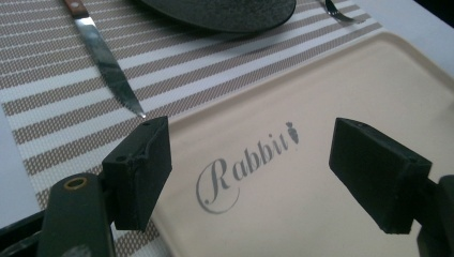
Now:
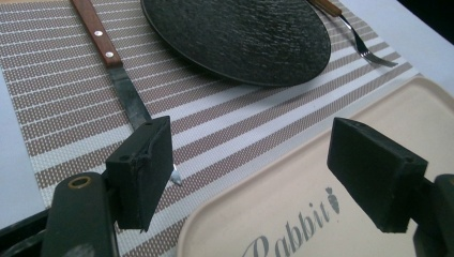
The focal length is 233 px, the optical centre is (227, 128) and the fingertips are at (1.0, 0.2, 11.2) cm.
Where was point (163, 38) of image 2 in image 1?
out of view
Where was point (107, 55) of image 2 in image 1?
[72, 5]
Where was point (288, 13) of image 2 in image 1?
out of view
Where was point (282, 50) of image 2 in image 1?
[246, 3]
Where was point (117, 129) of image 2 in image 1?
[83, 70]
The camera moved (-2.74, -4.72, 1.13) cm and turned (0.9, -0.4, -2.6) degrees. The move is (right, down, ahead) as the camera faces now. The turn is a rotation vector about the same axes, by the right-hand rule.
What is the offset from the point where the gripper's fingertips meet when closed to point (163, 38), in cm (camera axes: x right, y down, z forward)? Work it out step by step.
Same point in image 1: out of view, so can't triangulate
Estimated depth ≈ 19.2 cm
Right of the camera = (x − centre x) × depth / focal length = (163 − 227) × 19.2 / 233 = -5.3 cm
Down from the camera = (y − centre y) × depth / focal length = (38 − 128) × 19.2 / 233 = -7.4 cm
Offset = (right, down, depth) − fingertips = (-5.3, -7.4, 19.2) − (1.0, 0.2, 11.2) = (-6.3, -7.6, 8.0) cm
Between the fingers? no
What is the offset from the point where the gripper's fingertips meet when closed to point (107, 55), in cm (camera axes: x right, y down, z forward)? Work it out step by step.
Same point in image 1: (72, 5)
Lens distortion: small
With the camera's turn undone = (72, 5) rotated by (-0.9, 0.4, 2.6) degrees = (81, 3)
Shift in y = 3 − 55 = -52 px
Pixels from centre = 3 − 128 = -125 px
Depth = (focal length × move down − pixels from centre × move ahead) / shift = (233 × (-4.72) − (-125) × 1.13) / (-52) = (-1099.76 − (-141.25)) / (-52) = -958.51 / (-52) = 18.4 cm
Right of the camera ≈ -9.6 cm
Down from the camera ≈ -5.9 cm
Offset = (right, down, depth) − fingertips = (-9.6, -5.9, 18.4) − (1.0, 0.2, 11.2) = (-10.6, -6.1, 7.2) cm
Between the fingers? no
